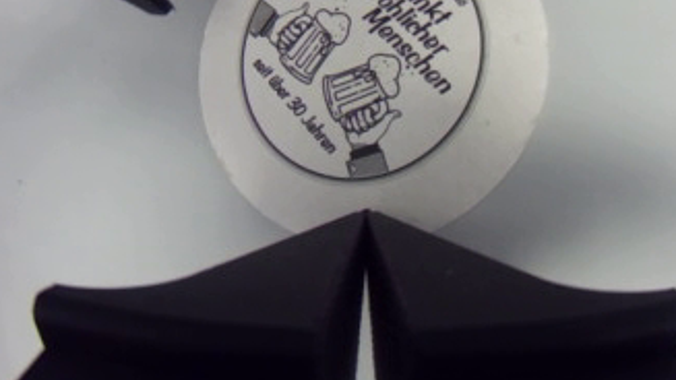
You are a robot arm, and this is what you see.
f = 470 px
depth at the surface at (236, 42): 0.137 m
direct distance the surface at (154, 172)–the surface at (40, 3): 0.127 m
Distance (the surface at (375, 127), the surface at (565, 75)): 0.050 m
